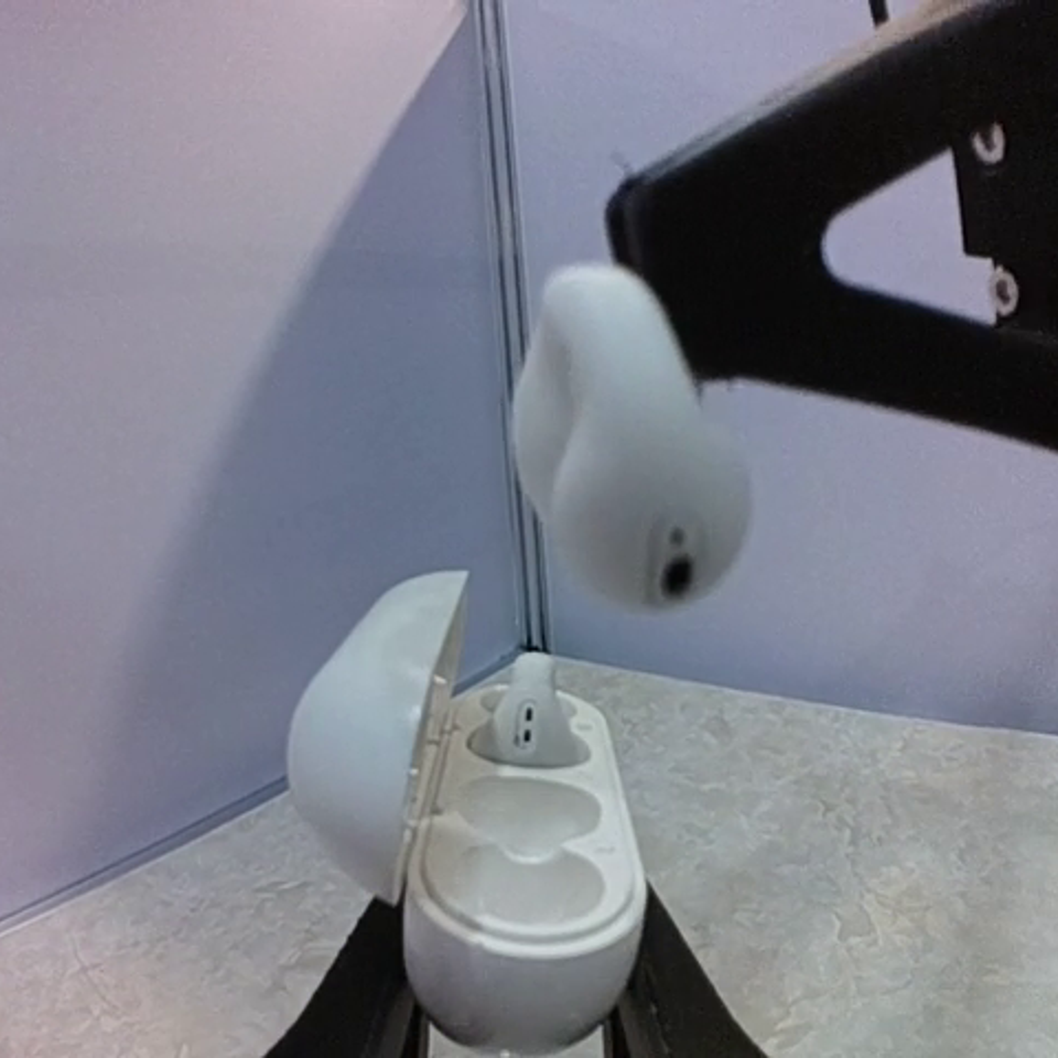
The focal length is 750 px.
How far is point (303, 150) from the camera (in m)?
0.682
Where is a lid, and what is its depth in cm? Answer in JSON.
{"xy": [369, 715], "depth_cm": 7.4}
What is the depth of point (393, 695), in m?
0.078
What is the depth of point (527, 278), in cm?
95.3
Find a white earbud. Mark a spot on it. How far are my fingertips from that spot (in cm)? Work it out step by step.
Where the fingertips would meet: pixel (513, 906), depth: about 9.3 cm
White earbud: pixel (530, 732), depth: about 9.0 cm
Forward = object depth - fingertip depth = 9.0 - 9.3 = -0.3 cm
Right of the fingertips: about 0.2 cm
Down from the fingertips: about -2.6 cm
Straight-line distance = sqrt(forward^2 + right^2 + down^2) = sqrt((-0.3)^2 + 0.2^2 + (-2.6)^2) = 2.6 cm
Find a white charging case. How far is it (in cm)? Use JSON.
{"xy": [514, 871], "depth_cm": 6.7}
